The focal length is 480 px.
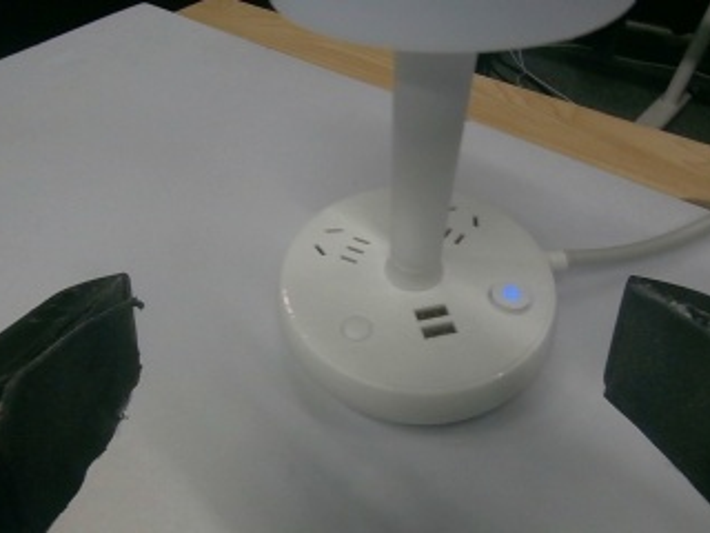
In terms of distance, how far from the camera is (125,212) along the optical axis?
0.280 m

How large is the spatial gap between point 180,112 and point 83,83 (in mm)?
111

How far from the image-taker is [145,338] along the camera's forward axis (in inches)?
8.66

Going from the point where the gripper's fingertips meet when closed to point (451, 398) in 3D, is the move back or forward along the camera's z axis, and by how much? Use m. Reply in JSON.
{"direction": "forward", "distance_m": 0.061}

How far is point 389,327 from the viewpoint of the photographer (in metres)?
0.188

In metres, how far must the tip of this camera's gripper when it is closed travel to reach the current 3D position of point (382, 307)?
0.083

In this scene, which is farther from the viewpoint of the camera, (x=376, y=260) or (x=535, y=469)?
(x=376, y=260)

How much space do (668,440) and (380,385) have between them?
105mm

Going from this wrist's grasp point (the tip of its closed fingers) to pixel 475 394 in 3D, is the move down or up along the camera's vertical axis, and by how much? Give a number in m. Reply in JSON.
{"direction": "down", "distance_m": 0.039}

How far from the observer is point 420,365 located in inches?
7.01

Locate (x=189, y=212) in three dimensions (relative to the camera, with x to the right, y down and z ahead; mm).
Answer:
(-98, -32, 279)

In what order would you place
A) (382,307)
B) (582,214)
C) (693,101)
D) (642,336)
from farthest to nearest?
(693,101)
(582,214)
(382,307)
(642,336)

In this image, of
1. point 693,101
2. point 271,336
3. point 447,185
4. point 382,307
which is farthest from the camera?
point 693,101

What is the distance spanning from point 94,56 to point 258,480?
0.421 meters

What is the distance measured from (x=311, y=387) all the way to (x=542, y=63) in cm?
192.5

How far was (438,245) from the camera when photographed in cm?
18.7

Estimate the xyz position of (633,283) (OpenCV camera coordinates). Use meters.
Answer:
(0.047, 0.003, 0.084)

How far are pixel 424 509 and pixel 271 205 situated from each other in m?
0.180

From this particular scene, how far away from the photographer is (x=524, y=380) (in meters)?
0.185

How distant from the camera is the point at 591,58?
1825 mm

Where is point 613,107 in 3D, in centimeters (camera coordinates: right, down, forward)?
(82.6, -51.0, 160.0)

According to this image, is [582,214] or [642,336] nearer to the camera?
[642,336]

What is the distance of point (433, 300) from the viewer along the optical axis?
0.196 m

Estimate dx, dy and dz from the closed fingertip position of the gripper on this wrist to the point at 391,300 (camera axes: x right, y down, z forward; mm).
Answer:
(14, 7, 84)

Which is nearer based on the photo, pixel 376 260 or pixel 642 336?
pixel 642 336

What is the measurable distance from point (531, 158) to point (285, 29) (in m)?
0.316

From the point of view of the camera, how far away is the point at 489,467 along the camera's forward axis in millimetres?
182
